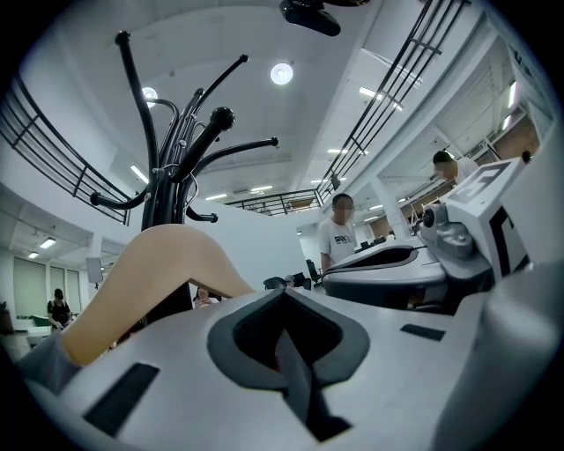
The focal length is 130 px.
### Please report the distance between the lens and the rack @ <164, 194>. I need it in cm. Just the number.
13

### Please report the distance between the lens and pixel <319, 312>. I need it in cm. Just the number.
6

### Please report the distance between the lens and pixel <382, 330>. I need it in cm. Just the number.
4

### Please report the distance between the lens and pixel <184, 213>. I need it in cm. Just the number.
15

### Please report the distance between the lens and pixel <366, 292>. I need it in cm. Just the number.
9

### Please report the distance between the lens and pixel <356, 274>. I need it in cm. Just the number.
10

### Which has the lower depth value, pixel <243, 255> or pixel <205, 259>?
pixel <205, 259>

